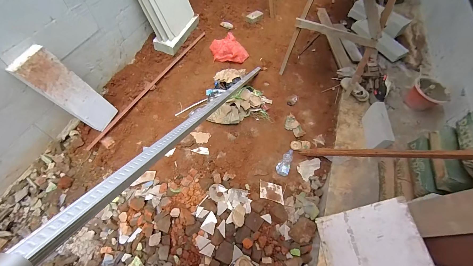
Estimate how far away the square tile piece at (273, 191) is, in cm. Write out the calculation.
Edges: (260, 180), (283, 205)
Actual size: about 23.7 cm
Size in the image = sqrt((283 - 260)^2 + (205 - 180)^2) = 34 px
Focal length: about 210 px
Depth = focal length * actual size / size in the image = 210 * 23.7 / 34 = 146.4 cm
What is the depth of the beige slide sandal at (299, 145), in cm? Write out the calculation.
Edges: (290, 145), (310, 145)
Actual size: about 16.0 cm
Size in the image = 310 - 290 = 20 px
Depth = focal length * actual size / size in the image = 210 * 16.0 / 20 = 168.0 cm
